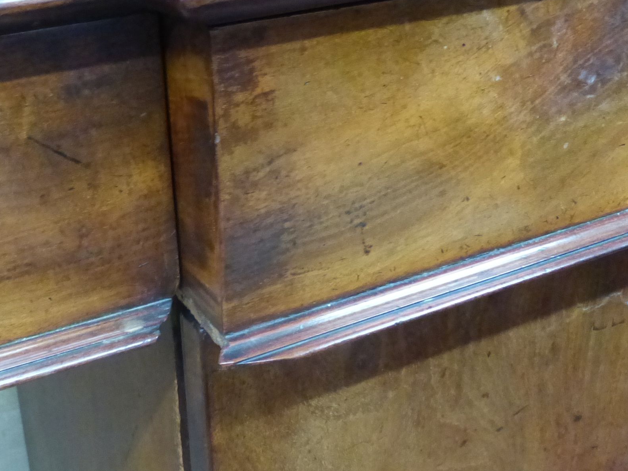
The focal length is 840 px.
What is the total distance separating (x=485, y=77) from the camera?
345 mm

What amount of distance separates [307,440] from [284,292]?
11 centimetres

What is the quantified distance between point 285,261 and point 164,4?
0.37ft

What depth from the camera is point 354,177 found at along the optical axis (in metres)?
0.33

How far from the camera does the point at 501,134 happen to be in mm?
361

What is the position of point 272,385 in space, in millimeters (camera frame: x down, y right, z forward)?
(68, -19, 384)

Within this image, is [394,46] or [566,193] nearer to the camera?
[394,46]

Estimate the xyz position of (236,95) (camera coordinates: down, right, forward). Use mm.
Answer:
(-48, -27, 287)

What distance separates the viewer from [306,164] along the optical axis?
31cm

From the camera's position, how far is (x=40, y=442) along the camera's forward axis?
2.51 feet

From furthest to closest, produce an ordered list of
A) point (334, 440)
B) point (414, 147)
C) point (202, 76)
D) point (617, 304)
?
1. point (617, 304)
2. point (334, 440)
3. point (414, 147)
4. point (202, 76)

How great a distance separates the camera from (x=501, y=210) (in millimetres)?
381

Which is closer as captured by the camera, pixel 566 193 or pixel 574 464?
pixel 566 193

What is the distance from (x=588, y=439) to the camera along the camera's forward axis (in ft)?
1.77

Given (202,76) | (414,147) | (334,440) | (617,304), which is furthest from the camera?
(617,304)

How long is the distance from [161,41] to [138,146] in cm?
4

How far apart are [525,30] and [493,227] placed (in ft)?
0.29

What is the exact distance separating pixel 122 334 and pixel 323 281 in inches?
3.4

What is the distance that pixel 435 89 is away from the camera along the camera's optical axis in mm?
335

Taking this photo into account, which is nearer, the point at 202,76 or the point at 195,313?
the point at 202,76

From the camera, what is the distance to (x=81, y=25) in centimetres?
29

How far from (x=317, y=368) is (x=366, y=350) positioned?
3cm

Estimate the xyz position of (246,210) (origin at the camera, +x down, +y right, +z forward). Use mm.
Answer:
(-9, -25, 308)
